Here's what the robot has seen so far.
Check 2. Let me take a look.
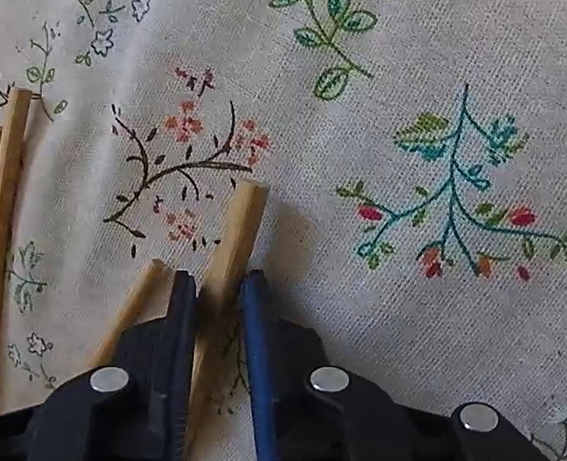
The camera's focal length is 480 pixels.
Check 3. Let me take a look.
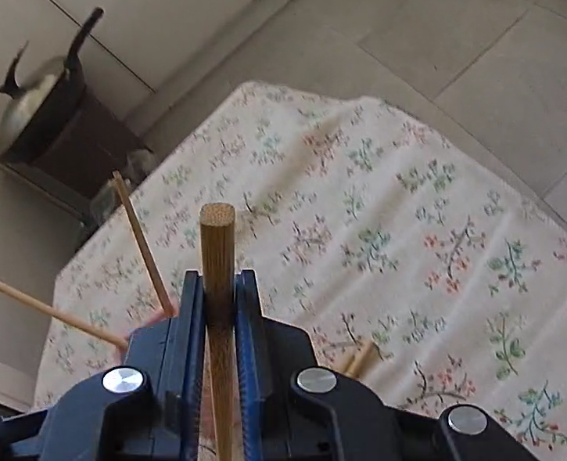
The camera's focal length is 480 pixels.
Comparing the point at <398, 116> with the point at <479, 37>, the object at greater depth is the point at <479, 37>.
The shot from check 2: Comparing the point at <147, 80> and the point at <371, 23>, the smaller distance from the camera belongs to the point at <371, 23>.
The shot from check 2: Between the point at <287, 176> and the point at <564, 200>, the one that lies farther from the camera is the point at <287, 176>.
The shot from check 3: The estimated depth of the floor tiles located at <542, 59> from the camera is 69.5cm.
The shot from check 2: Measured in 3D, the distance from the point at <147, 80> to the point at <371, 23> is 6.5cm.
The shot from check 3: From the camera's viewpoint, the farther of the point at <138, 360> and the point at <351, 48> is the point at <351, 48>.
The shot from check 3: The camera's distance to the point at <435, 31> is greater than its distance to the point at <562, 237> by 55.9cm.
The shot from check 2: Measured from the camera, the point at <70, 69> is 14.0cm away.
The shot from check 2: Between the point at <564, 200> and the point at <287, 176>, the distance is 6.8cm.
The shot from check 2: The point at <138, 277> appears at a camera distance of 13.8cm.
